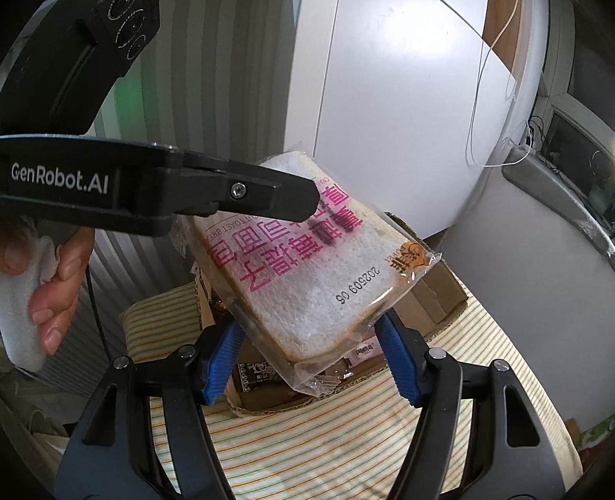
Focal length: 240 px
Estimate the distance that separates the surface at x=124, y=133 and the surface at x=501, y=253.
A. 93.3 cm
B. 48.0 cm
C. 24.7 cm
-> A
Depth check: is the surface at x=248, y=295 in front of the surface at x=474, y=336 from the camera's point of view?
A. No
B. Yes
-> B
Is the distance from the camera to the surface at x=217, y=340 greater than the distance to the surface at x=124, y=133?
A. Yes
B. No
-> B
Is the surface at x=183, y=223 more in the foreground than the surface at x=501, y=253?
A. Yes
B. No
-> A
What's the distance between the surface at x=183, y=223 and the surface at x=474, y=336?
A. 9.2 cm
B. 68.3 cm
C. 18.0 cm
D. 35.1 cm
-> D
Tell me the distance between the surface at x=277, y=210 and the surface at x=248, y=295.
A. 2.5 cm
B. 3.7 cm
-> B
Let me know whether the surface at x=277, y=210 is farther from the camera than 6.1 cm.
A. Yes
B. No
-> A
